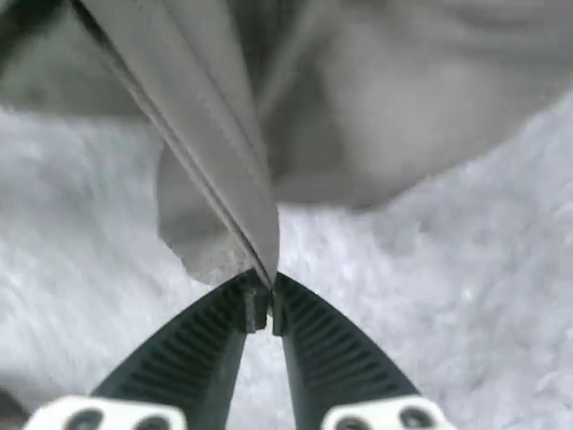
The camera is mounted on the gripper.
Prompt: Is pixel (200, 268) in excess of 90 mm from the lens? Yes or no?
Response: Yes

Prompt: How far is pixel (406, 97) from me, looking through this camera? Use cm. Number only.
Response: 17.9

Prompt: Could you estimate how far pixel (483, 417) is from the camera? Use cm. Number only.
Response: 26.1

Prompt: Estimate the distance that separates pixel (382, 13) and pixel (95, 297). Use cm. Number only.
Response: 20.1

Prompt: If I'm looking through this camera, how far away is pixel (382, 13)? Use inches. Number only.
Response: 6.6

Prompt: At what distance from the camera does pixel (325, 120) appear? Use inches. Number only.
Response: 6.9

